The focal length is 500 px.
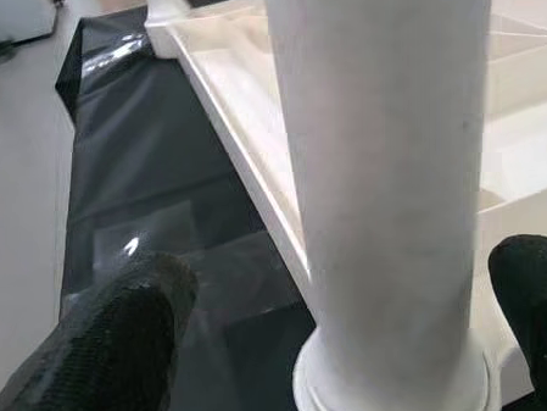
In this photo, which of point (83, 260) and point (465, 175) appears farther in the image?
point (83, 260)

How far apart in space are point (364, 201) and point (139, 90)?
38.6cm

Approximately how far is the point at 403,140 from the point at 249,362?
0.13 m

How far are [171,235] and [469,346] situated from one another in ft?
0.60

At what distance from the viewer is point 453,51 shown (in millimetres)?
72

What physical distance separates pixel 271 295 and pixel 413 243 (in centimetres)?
13.3

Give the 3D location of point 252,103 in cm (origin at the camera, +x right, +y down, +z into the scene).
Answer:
(-1.5, -7.2, 35.2)

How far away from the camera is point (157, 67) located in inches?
18.26

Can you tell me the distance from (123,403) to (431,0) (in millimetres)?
70

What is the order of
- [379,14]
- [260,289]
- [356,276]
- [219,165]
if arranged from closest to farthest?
[379,14], [356,276], [260,289], [219,165]

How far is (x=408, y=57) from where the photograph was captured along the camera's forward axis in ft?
0.23

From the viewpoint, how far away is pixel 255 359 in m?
0.18

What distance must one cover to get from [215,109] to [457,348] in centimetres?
23.4

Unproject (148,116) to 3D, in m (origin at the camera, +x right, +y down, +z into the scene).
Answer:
(-0.095, -0.067, 0.383)

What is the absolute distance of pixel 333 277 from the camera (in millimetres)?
91

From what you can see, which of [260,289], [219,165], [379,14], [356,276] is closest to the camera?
[379,14]

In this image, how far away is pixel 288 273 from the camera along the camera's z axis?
0.722 feet

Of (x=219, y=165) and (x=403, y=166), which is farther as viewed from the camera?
(x=219, y=165)

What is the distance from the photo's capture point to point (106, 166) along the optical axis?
1.093ft

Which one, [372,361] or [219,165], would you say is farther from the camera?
[219,165]

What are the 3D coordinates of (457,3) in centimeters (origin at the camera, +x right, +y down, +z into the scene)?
(2.6, -2.9, 6.9)

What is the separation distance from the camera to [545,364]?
0.08m

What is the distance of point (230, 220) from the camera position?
259mm
